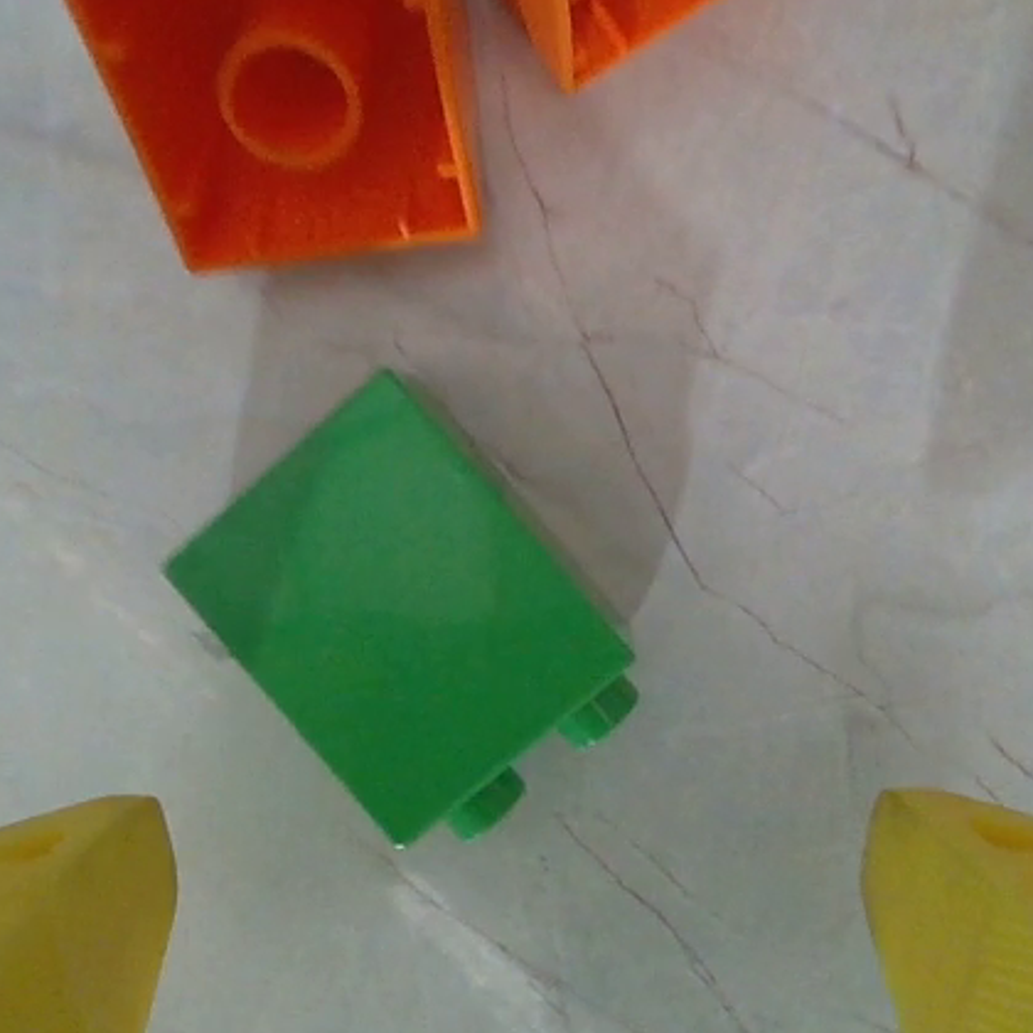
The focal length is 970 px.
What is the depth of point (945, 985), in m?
0.078
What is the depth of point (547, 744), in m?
0.111
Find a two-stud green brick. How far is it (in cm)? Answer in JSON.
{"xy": [404, 613], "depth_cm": 9.6}
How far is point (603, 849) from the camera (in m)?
0.111
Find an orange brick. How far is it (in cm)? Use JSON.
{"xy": [274, 33], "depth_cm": 8.5}
